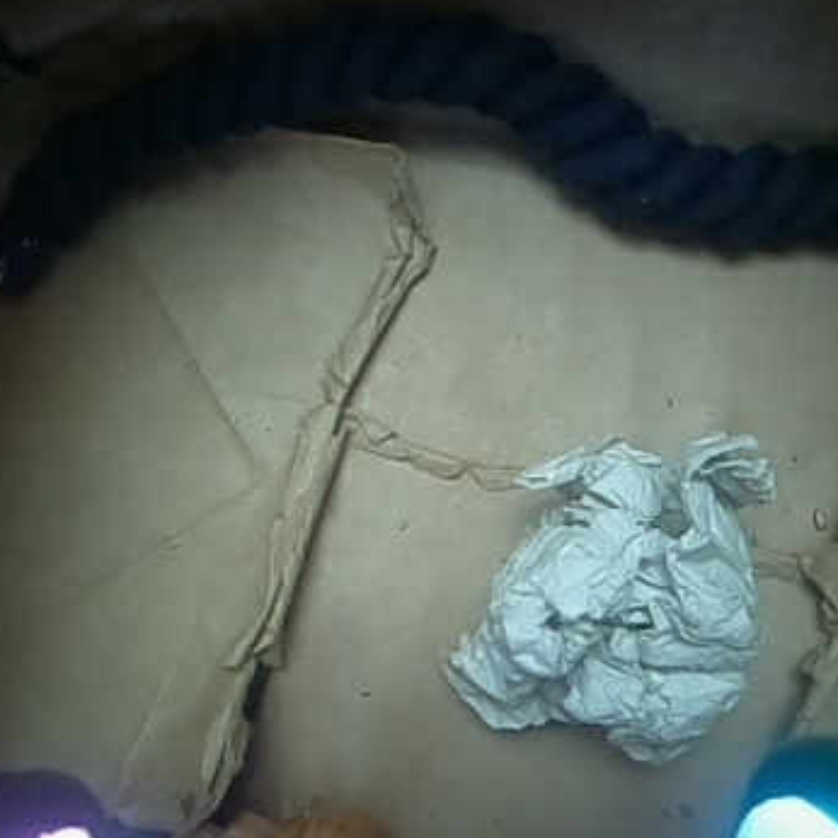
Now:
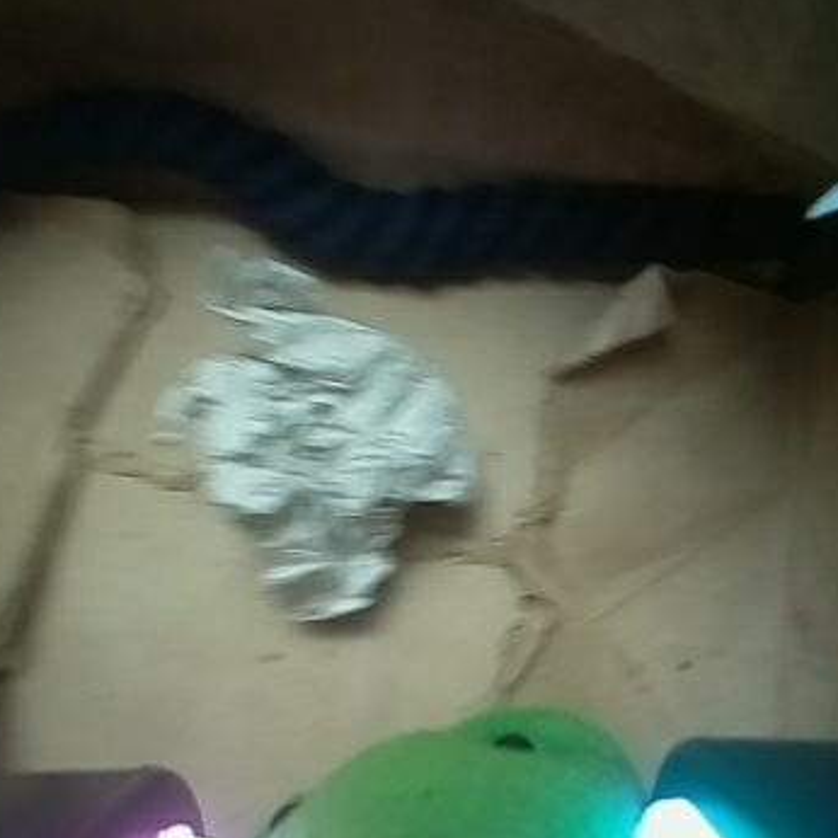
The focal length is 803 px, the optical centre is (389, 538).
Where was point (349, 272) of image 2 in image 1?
[655, 234]
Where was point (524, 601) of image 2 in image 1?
[822, 626]
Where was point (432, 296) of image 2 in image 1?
[737, 267]
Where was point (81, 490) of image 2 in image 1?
[344, 472]
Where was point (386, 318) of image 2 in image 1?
[686, 295]
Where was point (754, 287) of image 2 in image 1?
out of view
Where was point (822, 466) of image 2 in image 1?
out of view
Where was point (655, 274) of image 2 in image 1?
out of view
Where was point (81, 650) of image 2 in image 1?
[351, 643]
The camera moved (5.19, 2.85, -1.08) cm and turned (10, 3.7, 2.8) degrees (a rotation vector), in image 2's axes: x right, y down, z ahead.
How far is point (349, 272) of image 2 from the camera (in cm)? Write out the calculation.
Match in image 1: (655, 234)
Lens distortion: small
Corrected for the turn = (655, 234) rotated by (-10, -3.7, -2.8) degrees = (576, 379)
Parallax in x = 576 - 349 = 227 px
Pixels from centre = 576 - 389 = 187 px
Depth = (focal length · move right - pixels from centre · move ahead) / parallax = (803 · 5.19 - 187 · (-1.08)) / 227 = (4167.57 - (-201.96)) / 227 = 4369.53 / 227 = 19.2 cm
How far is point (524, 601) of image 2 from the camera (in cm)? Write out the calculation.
Match in image 1: (822, 626)
Lens distortion: too large to triangulate
Estimated depth ≈ 17.5 cm
